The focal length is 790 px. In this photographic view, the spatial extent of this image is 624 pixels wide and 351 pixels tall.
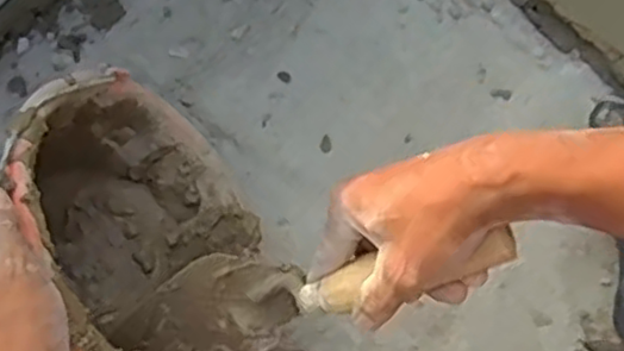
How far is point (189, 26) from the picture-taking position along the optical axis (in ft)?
2.486

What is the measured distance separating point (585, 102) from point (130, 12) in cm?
43.7

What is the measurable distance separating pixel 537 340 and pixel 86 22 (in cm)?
50.8

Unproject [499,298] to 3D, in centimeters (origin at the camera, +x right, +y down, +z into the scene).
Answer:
(16.7, 11.0, 72.3)

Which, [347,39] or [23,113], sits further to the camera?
[347,39]

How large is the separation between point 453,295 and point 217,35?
0.397 meters

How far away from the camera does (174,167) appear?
0.652 meters

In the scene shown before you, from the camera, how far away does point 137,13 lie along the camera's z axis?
753 mm

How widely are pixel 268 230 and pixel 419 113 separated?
180 millimetres

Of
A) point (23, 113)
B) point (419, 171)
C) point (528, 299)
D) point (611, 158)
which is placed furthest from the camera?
point (528, 299)

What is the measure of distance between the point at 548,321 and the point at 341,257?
32.2 centimetres

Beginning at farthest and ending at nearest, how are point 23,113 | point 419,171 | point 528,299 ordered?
point 528,299 → point 23,113 → point 419,171

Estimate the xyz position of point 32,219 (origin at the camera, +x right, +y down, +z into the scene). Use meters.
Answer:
(-0.164, 0.026, 0.455)

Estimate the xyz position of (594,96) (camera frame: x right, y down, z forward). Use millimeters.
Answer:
(262, -73, 758)

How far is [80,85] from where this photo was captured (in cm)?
54.7

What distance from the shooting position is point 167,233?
648 mm

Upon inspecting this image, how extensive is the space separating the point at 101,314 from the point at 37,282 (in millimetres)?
215

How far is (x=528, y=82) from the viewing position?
76.2 centimetres

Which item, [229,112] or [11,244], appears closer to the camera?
[11,244]

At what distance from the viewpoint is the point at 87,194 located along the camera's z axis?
2.072 feet

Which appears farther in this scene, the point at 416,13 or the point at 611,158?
the point at 416,13

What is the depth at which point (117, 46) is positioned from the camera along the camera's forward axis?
0.745 m

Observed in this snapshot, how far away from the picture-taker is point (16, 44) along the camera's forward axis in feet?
2.374
